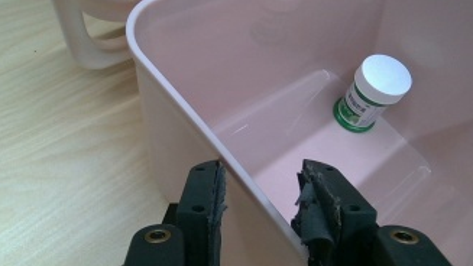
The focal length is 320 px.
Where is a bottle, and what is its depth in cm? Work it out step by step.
Location: (379, 87)
Edges: (354, 76), (385, 107)
Size in pixels = √((385 - 354)² + (107 - 76)²) = 44 px
Physical size ≈ 3.3 cm
Distance from the camera = focal length · physical size / size in pixels = 320 · 3.3 / 44 = 24.0 cm
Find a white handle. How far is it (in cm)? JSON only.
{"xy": [97, 52], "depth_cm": 22.8}
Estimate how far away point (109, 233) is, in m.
0.205
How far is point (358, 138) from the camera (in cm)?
27.9
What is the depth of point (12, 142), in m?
0.220
